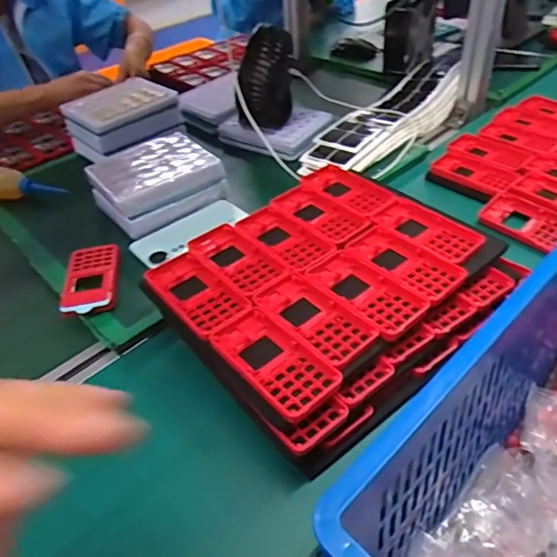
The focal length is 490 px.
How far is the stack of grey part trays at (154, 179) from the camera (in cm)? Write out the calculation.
Edge pixels: (100, 210), (217, 157)
Real size ≈ 19.8 cm
Size in pixels = √((217 - 100)² + (210 - 157)²) = 128 px
Depth = focal length × real size / size in pixels = 490 × 19.8 / 128 = 75.8 cm
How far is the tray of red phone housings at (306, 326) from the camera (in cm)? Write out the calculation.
Edge pixels: (268, 434), (493, 236)
Real size ≈ 34.5 cm
Size in pixels = √((493 - 268)² + (434 - 236)²) = 300 px
Depth = focal length × real size / size in pixels = 490 × 34.5 / 300 = 56.4 cm
